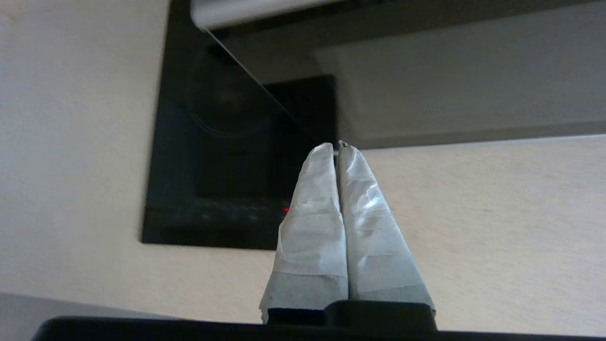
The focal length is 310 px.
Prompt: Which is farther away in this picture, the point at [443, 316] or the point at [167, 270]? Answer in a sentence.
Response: Between the point at [167, 270] and the point at [443, 316], the one that lies farther from the camera is the point at [167, 270].

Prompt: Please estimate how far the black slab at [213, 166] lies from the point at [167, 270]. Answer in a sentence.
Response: The point at [167, 270] lies at a distance from the black slab at [213, 166] of about 0.163m.

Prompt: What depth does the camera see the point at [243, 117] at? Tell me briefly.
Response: The depth of the point at [243, 117] is 0.414m.

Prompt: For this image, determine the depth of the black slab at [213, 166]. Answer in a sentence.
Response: Relative to the camera, the black slab at [213, 166] sits at a depth of 0.423m.

